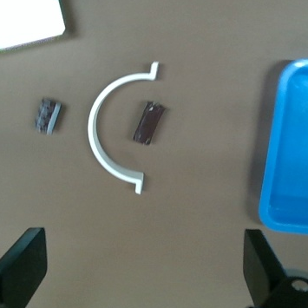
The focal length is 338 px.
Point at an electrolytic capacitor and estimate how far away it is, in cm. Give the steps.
Pixel: (46, 116)
Edge pixels: (41, 132), (53, 99)
Span in pixels = sqrt((53 - 41)**2 + (132 - 99)**2) = 35 px
Actual span ~ 5.2 cm
Depth = focal length * actual span / span in pixels = 338 * 5.2 / 35 = 50.2 cm
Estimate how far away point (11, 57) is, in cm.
50.7
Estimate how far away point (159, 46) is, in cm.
50.2
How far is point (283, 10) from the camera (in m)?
0.49
